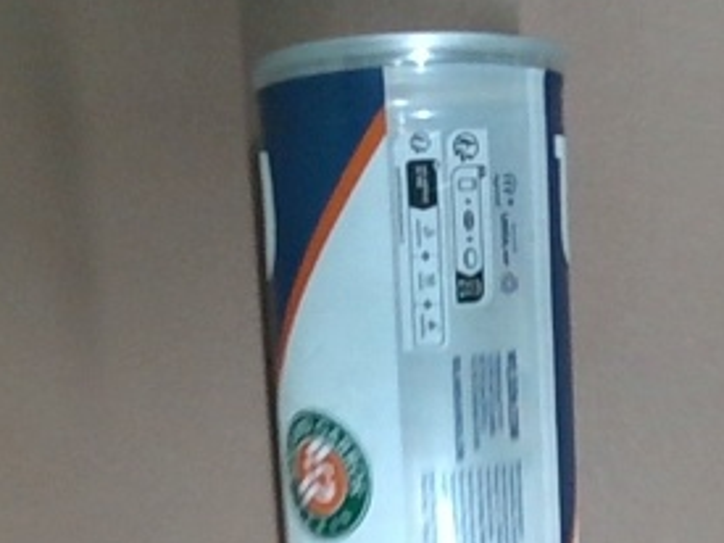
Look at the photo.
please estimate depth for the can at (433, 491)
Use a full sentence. The can at (433, 491) sits 8.7 inches from the camera.
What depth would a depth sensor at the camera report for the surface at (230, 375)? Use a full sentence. Looking through the camera, the surface at (230, 375) is about 12.1 inches away.
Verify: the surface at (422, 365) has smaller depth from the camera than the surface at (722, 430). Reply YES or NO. YES.
